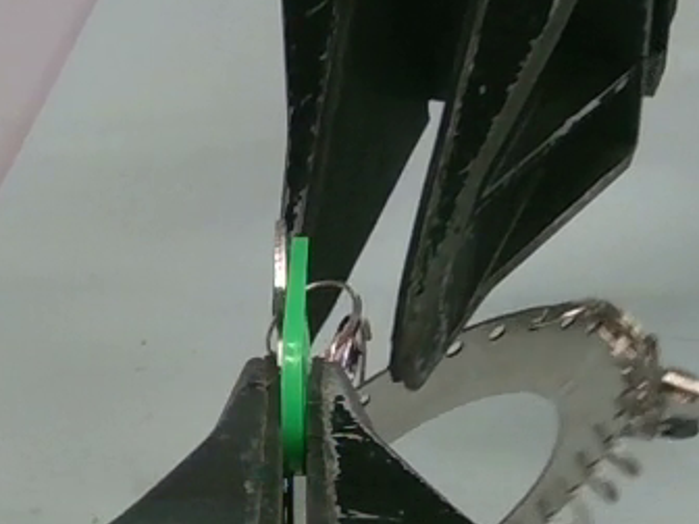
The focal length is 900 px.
In this picture, how far from the camera is the spot at <177, 410>? In centimeters, please. Tell me briefly.
I'd say 57.0 cm.
Quick one: depth of the spot at <423, 437>? In centimeters, please. Tell me briefly.
Its depth is about 49.2 cm.
is the spot at <182, 119> closer than 100 cm to the camera
Return a boolean.
true
How far back from the lens is the spot at <340, 485>? In centimeters, please. Tell me briefly.
The depth is 9.1 cm.
From the viewpoint of this shot, is the spot at <410, 61> under 8 cm away? Return a boolean.
false
